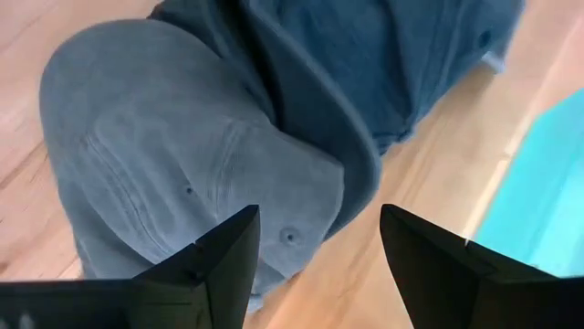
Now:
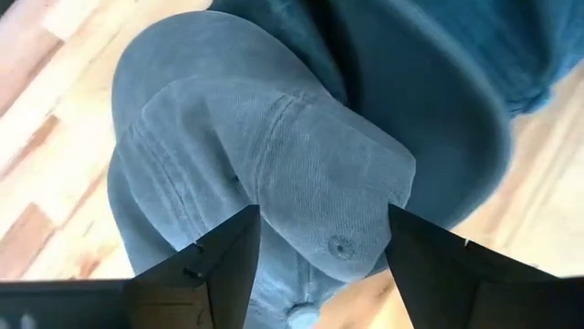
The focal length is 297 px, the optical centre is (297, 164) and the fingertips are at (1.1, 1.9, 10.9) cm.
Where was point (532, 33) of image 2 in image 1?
[401, 88]
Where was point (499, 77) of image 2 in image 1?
[381, 114]
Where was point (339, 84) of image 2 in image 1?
[271, 110]
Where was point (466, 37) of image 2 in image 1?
[358, 85]
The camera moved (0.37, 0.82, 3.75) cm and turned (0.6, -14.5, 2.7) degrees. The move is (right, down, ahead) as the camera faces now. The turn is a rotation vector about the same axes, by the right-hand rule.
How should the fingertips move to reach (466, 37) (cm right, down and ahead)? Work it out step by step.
Same point in image 1: (358, 85)
Lens distortion: small
Without the rotation = (358, 85) rotated by (-0.6, 14.5, -2.7) degrees = (438, 77)
Parallax in y = 77 − 37 = 40 px
Pixels from centre = 77 − 164 = -87 px
Depth = (focal length × move down − pixels from centre × move ahead) ÷ parallax = (297 × 0.82 − (-87) × 3.75) ÷ 40 = (243.54 − (-326.25)) ÷ 40 = 569.79 ÷ 40 = 14.2 cm
Right of the camera = (x − centre x) × depth ÷ focal length = (466 − 297) × 14.2 ÷ 297 = 8.1 cm
Down from the camera = (y − centre y) × depth ÷ focal length = (37 − 164) × 14.2 ÷ 297 = -6.1 cm
From the fingertips = (right, down, depth) − fingertips = (8.1, -6.1, 14.2) − (1.1, 1.9, 10.9) = (7.0, -8.0, 3.3) cm
Is that point where the fingertips would close? no
